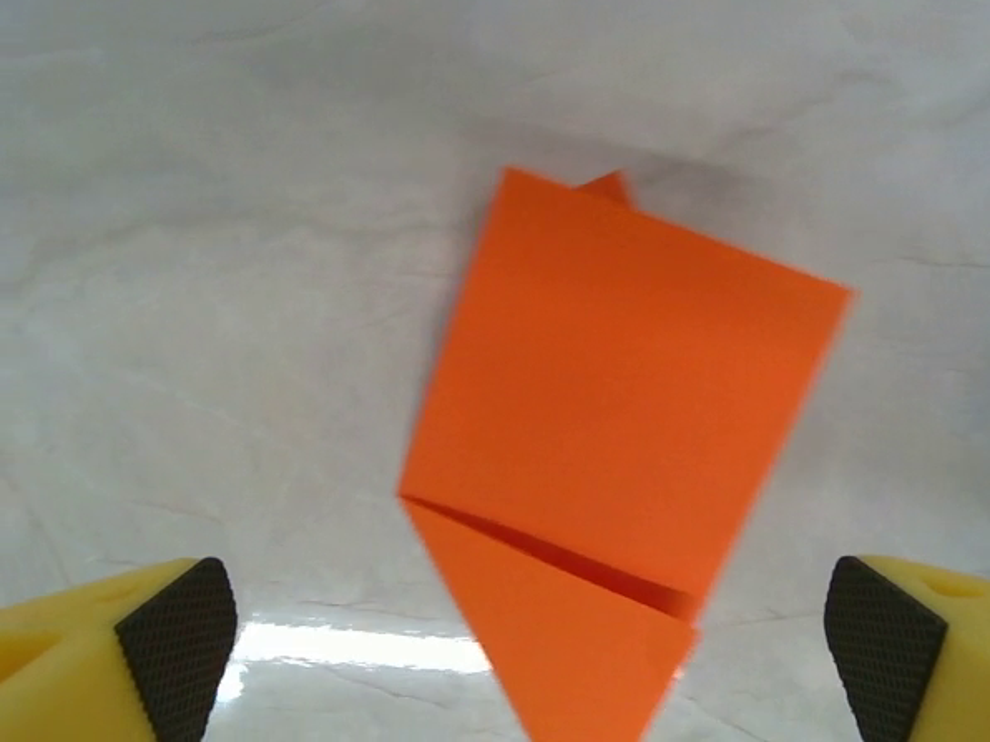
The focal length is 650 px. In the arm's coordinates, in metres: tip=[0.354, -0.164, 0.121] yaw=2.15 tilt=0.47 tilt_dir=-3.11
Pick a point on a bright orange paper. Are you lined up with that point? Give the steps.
Bright orange paper: pixel (628, 361)
Going straight down, the gripper lands at: (438, 452)
Gap right in the image ≈ 0.047 m
Gap up in the image ≈ 0.026 m
Image right, in the arm's axes = (cos(yaw), sin(yaw)) = (cos(2.15), sin(2.15)) = (-0.547, 0.837)
Image up, in the arm's axes = (-sin(yaw), cos(yaw)) = (-0.837, -0.547)
Move = gap right × image right + gap up × image up = 0.047 × (-0.547, 0.837) + 0.026 × (-0.837, -0.547) = (-0.047, 0.025) m
Target = tip + move = (0.354, -0.164) + (-0.047, 0.025) = (0.307, -0.139) m
Distance to move = √((-0.047)² + 0.025²) = 0.053 m
Lined up (within 0.02 m)? 0.053 ≥ 0.02, so no
